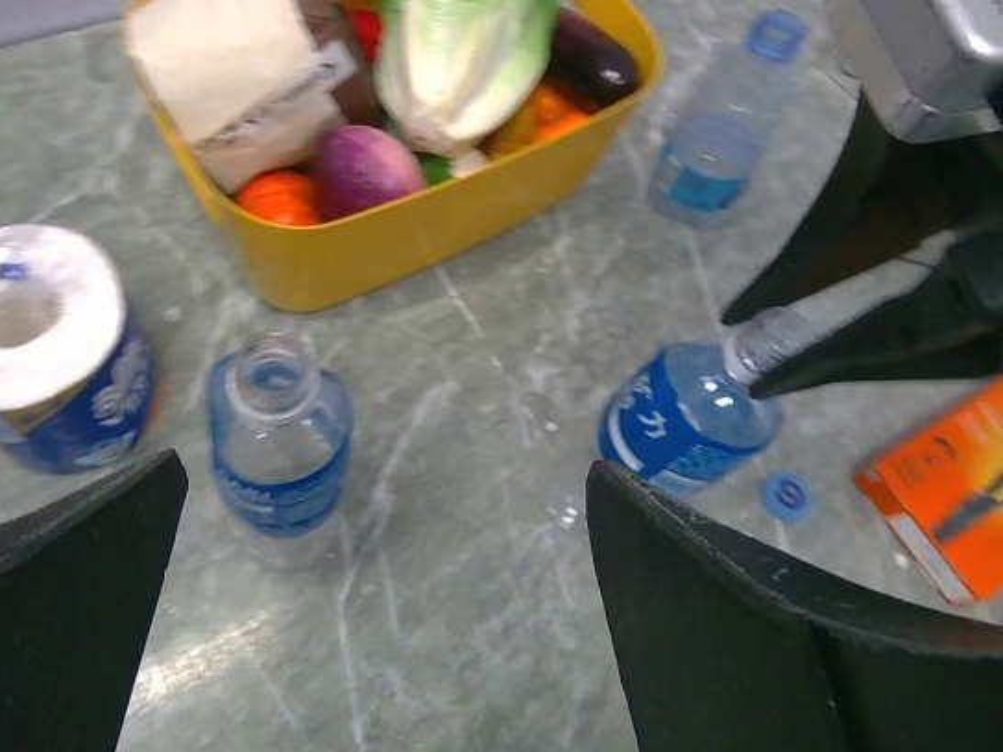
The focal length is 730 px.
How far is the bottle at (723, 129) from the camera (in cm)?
48.1
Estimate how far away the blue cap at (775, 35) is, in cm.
44.4
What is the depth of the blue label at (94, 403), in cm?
37.6
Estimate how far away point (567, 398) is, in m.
0.485
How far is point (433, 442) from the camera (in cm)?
46.1
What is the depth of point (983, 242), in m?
0.171
